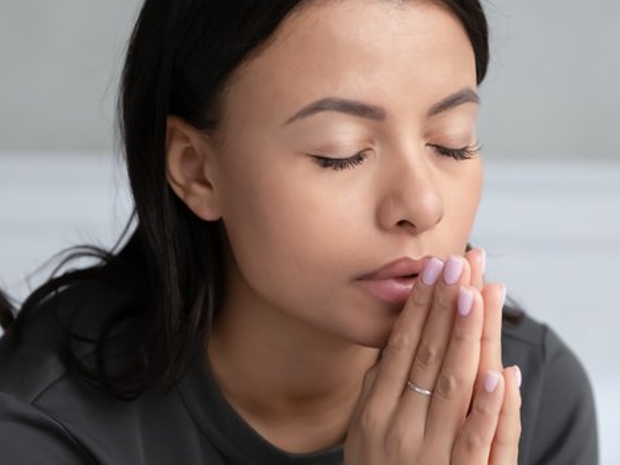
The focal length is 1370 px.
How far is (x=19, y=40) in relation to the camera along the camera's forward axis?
104 inches

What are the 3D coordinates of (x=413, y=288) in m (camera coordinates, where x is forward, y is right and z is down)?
(0.98, 0.07, 0.04)

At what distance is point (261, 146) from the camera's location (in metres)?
1.00

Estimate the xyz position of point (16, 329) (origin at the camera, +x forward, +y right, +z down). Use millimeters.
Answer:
(1137, -242, 80)

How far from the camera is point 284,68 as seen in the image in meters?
0.99

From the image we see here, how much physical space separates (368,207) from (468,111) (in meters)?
0.12

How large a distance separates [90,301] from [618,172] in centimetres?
125

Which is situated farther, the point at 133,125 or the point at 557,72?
the point at 557,72

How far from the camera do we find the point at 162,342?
109cm

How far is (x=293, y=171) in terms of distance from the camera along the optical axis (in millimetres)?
987

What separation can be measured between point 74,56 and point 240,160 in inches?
66.0

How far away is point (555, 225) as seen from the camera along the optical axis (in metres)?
2.25

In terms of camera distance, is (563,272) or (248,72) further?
(563,272)

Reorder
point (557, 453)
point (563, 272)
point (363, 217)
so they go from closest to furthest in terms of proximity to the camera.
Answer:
point (363, 217)
point (557, 453)
point (563, 272)

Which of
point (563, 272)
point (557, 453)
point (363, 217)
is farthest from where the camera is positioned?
point (563, 272)

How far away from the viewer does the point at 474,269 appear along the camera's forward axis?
0.98 metres

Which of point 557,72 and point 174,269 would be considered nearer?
point 174,269

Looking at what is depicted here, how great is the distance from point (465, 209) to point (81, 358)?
0.33 metres

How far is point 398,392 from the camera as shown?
1001mm

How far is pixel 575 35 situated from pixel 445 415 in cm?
148

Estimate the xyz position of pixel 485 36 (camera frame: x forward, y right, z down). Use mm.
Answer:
(1109, 142, -159)

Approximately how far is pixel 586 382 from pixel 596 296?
1.03 m

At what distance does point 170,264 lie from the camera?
1111 mm
